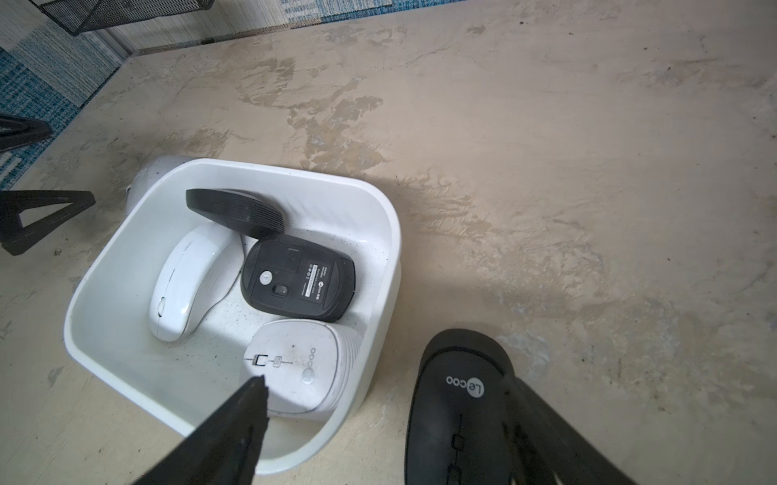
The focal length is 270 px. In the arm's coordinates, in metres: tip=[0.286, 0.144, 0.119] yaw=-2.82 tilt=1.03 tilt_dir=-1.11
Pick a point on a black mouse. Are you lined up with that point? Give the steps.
Black mouse: at (457, 403)
Spot straight below the gripper: (415, 406)
Offset right in the picture ≈ 0.024 m
Offset up in the picture ≈ 0.002 m
Picture right, in the arm's axes = (cos(yaw), sin(yaw)) = (cos(-2.82), sin(-2.82)) = (-0.949, -0.316)
Picture up, in the arm's axes = (-sin(yaw), cos(yaw)) = (0.316, -0.949)
Move = offset right × picture right + offset up × picture up = 0.024 × (-0.949, -0.316) + 0.002 × (0.316, -0.949) = (-0.022, -0.009) m
Target = tip + move = (0.286, 0.144) + (-0.022, -0.009) = (0.264, 0.135) m
Distance to move = √((-0.022)² + (-0.009)²) = 0.024 m
Lined up (within 0.02 m)? 0.024 ≥ 0.02, so no
